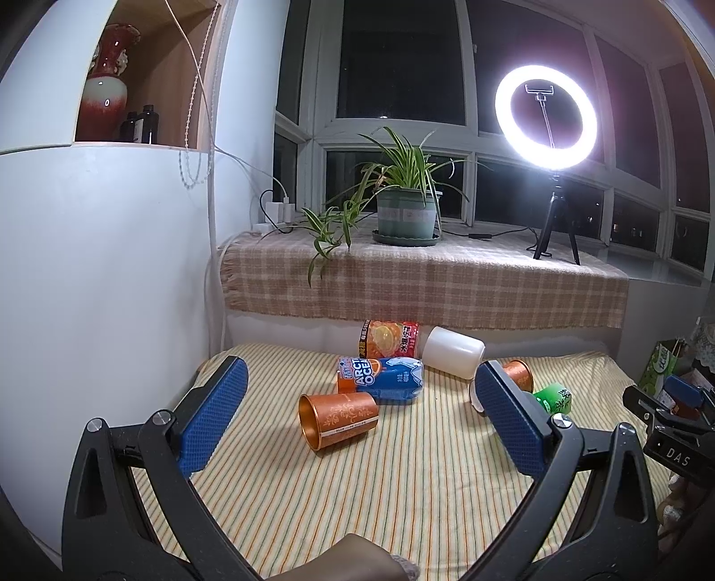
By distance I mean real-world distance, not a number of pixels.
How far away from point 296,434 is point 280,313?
0.258 metres

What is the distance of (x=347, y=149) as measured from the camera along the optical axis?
1.096 m

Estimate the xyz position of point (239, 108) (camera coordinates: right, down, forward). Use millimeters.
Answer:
(-271, -394, 490)

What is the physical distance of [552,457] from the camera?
0.050 m

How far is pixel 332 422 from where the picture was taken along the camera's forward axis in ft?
0.908

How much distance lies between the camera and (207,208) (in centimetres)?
46.5

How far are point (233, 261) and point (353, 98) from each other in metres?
0.977

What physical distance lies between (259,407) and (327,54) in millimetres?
1368

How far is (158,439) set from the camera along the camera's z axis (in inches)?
2.07

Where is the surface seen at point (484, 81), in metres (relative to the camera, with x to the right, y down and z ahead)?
(0.588, -0.944, 0.933)

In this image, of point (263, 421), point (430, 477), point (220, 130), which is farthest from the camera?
point (220, 130)

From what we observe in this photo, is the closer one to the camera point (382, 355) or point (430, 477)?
point (430, 477)

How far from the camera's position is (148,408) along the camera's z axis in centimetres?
30.2

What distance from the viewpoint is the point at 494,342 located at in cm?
49.0

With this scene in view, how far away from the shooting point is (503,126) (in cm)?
47.8

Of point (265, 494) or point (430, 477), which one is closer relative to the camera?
point (265, 494)

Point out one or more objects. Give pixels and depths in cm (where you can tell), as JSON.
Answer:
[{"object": "window ledge", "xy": [425, 286]}, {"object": "tripod", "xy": [548, 121], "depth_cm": 43.3}, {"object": "potted plant", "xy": [405, 215], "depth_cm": 53.6}, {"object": "white cabinet", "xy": [90, 268]}, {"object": "yellow striped table", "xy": [402, 492], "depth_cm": 23.2}, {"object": "orange cup", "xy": [338, 418], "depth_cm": 28.3}]

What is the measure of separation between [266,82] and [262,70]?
0.042 metres
